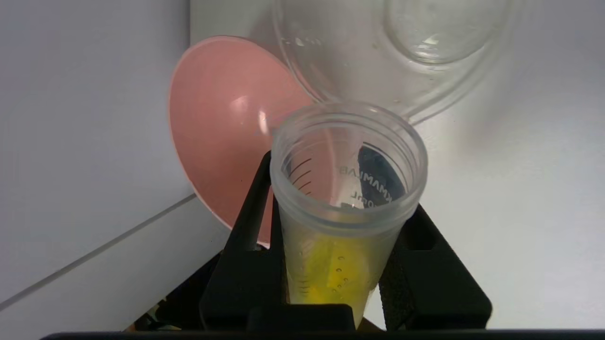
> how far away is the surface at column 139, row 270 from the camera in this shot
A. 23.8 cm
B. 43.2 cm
B.
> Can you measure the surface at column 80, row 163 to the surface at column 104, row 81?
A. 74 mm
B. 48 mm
A.
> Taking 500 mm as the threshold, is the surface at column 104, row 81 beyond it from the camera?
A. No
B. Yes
A.
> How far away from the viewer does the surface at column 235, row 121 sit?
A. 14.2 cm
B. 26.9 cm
B.
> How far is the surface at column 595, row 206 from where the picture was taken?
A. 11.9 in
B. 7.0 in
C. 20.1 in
B.
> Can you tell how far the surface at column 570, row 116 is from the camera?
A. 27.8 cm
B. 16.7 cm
B.
